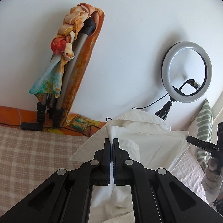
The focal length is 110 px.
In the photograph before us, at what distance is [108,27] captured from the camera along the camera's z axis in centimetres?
20.3

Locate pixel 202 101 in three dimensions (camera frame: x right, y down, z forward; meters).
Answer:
(0.739, -0.084, 0.626)

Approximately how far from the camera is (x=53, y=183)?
0.175 feet

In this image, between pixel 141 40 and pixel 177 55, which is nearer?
pixel 141 40

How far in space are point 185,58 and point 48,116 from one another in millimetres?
565

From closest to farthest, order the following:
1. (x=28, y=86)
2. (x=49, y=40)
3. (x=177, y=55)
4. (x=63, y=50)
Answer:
(x=63, y=50) → (x=49, y=40) → (x=28, y=86) → (x=177, y=55)

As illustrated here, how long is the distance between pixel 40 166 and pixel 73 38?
0.882ft

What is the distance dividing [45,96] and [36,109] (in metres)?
0.108

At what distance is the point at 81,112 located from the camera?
35.1 cm

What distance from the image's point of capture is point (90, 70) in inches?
10.59

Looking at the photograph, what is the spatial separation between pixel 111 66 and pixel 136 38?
0.114 m

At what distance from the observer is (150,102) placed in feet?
1.397

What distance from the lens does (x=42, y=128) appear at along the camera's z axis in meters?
0.249

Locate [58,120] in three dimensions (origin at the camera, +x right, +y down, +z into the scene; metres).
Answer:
(-0.146, 0.025, 0.267)

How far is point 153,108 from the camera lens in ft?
1.505

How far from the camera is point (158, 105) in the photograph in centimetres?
45.8

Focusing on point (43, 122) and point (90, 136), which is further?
point (90, 136)

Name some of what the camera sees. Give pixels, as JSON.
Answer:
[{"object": "checked blanket", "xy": [18, 146]}, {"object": "white shirt", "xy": [148, 137]}]
